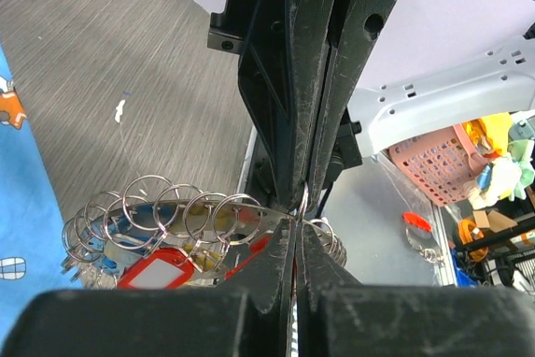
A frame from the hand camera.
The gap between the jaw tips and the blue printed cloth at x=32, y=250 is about 8.3 inches.
